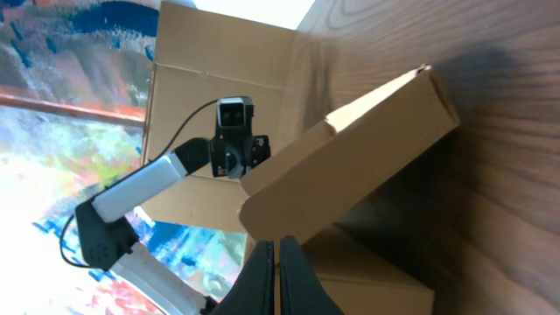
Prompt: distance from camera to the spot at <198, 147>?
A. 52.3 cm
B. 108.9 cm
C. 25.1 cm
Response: A

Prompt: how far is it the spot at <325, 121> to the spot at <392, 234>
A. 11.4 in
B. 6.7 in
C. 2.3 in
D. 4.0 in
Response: B

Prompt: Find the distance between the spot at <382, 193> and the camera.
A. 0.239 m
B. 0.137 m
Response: A

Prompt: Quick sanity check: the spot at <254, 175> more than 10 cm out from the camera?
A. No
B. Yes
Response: B

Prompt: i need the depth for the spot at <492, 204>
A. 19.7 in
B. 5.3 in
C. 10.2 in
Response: B

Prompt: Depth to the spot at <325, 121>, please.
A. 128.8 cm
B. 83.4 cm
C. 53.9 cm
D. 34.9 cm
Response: D

